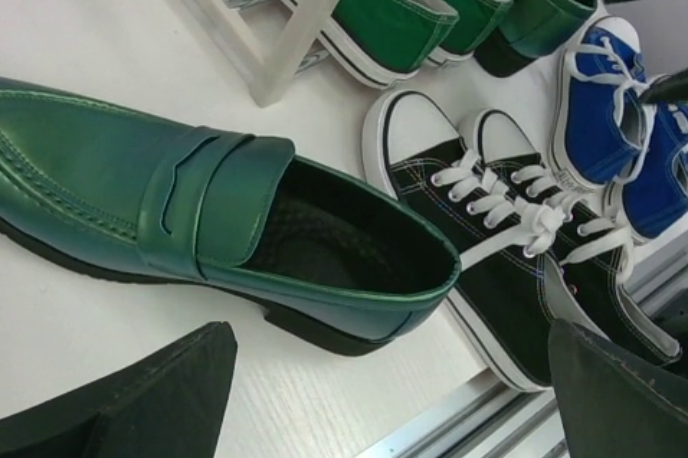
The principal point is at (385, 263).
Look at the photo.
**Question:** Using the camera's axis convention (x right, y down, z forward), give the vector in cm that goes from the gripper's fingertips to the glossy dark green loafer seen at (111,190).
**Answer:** (-13.5, -5.4, 12.4)

